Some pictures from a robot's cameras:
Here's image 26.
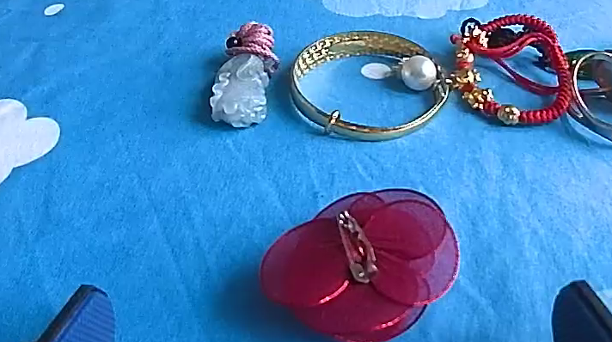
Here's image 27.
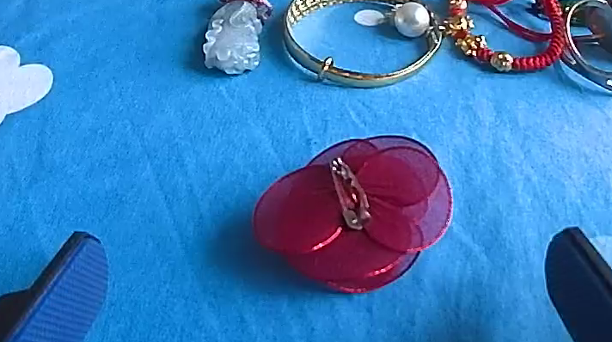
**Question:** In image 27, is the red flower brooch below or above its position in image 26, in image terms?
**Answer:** Above.

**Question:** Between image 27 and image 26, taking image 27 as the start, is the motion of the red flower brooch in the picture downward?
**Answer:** Yes.

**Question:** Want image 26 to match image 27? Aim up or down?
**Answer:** Down.

